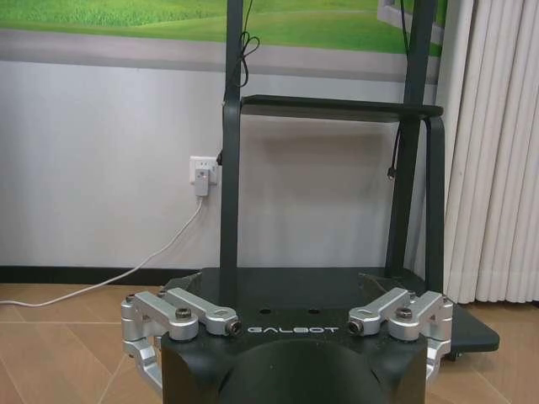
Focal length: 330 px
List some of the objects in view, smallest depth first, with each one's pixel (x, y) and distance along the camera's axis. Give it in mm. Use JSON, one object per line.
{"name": "black metal rack", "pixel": [470, 334], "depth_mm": 741}
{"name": "white curtain", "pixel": [488, 84], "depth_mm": 917}
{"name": "black cable", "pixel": [392, 171], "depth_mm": 954}
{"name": "black cable", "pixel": [246, 39], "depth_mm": 978}
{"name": "white power adapter", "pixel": [202, 177], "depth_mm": 1023}
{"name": "white wall socket", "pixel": [195, 162], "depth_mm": 1044}

